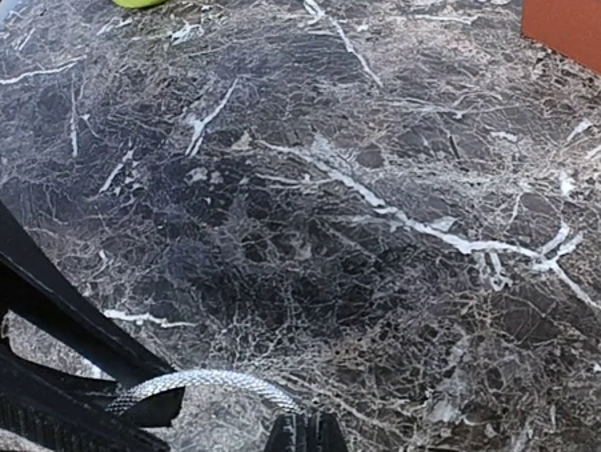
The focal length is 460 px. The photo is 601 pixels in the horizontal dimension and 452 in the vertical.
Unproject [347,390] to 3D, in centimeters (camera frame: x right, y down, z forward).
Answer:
(2.2, 7.8, 20.9)

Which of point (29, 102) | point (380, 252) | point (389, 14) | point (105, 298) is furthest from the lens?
point (29, 102)

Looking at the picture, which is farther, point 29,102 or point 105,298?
point 29,102

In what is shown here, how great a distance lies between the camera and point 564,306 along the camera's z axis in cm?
19.7

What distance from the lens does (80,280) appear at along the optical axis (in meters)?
0.278

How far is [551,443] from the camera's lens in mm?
171

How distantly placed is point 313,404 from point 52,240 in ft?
0.722

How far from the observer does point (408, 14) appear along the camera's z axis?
308 millimetres

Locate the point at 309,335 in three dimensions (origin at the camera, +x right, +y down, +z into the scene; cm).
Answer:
(0.5, 5.5, 22.6)

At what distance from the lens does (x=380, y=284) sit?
0.228 m

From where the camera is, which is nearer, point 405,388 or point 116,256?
point 405,388

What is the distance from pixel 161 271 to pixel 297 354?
98mm

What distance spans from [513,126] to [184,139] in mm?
216

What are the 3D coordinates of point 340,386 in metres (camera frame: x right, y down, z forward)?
(0.019, 0.077, 0.210)

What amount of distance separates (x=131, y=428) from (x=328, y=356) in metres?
0.145

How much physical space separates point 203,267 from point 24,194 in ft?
0.638

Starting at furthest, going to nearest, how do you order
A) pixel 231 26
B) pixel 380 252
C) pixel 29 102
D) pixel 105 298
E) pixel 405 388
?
pixel 29 102 → pixel 231 26 → pixel 105 298 → pixel 380 252 → pixel 405 388

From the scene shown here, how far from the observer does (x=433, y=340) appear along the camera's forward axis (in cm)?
20.8

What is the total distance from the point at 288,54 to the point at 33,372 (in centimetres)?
29.2

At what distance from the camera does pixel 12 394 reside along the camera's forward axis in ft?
0.227

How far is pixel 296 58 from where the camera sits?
314mm

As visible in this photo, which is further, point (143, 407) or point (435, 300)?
point (435, 300)

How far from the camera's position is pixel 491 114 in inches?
9.99
